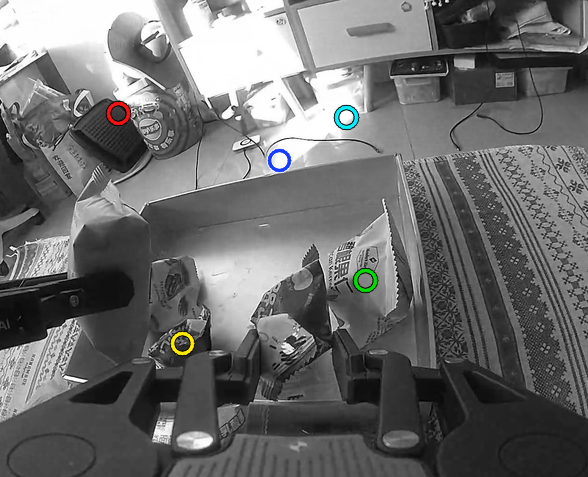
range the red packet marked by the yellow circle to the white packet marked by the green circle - 0.125m.
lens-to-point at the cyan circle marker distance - 1.114m.
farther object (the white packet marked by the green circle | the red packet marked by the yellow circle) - The red packet.
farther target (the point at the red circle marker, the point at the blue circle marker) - The point at the red circle marker.
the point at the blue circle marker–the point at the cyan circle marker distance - 0.287m.
